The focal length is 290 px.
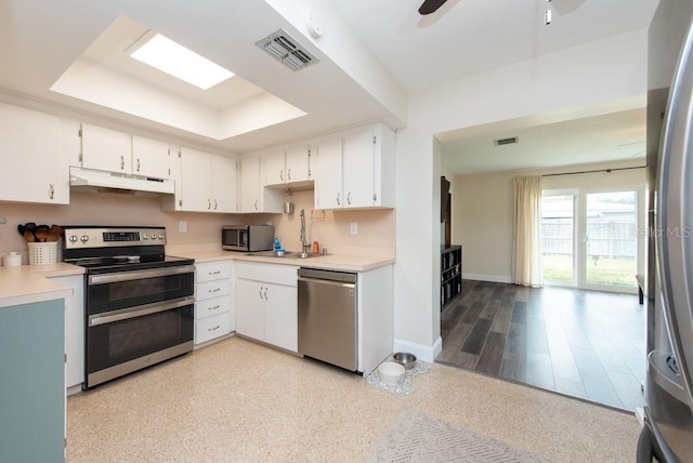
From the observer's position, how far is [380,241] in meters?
2.92

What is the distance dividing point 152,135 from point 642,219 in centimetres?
724

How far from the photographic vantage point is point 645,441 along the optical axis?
55 cm

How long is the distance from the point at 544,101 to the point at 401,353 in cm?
235

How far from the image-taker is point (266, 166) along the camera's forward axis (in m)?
3.39

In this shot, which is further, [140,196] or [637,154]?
[637,154]

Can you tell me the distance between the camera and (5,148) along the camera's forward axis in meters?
2.03

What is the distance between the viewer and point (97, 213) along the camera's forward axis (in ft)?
8.92

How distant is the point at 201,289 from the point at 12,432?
170 centimetres

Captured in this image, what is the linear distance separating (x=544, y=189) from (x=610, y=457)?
538 centimetres

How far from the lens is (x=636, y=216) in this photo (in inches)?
200

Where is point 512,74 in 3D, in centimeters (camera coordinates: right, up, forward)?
(127, 121, 222)

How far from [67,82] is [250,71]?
144 cm

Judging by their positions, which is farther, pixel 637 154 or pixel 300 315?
pixel 637 154

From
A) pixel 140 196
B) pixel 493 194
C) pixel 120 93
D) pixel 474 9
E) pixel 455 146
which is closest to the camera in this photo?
pixel 474 9

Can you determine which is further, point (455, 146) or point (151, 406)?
point (455, 146)

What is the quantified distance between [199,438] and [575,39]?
346 centimetres

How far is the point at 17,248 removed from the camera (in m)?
2.30

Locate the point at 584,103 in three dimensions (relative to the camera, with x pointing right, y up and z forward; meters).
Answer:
(1.63, 0.88, 1.99)

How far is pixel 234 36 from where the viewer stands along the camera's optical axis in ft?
4.98

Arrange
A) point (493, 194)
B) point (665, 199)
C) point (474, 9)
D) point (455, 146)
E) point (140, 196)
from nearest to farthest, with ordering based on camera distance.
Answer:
point (665, 199) → point (474, 9) → point (140, 196) → point (455, 146) → point (493, 194)

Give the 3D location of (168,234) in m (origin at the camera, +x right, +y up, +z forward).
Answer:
(-2.00, -0.03, 3.26)

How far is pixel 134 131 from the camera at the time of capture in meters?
2.69
